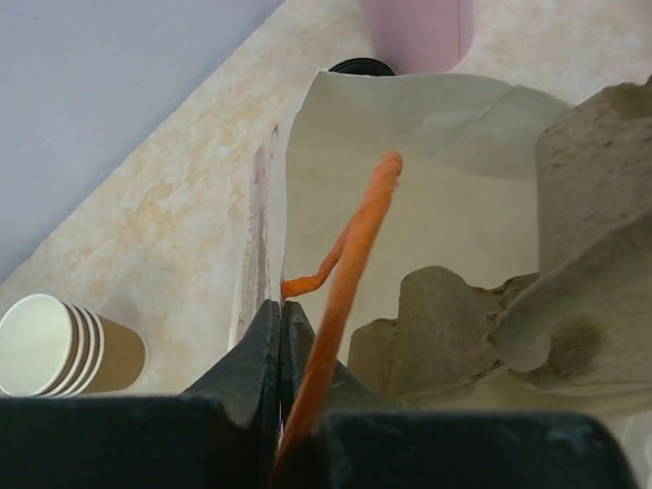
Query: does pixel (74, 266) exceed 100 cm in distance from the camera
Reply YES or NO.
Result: NO
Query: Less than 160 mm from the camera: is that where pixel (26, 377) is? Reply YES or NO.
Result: NO
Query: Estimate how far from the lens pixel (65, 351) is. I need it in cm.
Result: I'd say 37.3 cm.
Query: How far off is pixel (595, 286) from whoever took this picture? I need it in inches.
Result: It's about 3.5 in away.
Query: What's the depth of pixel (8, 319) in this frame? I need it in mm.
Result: Somewhere near 400 mm.
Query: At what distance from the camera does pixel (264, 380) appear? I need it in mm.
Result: About 86 mm.
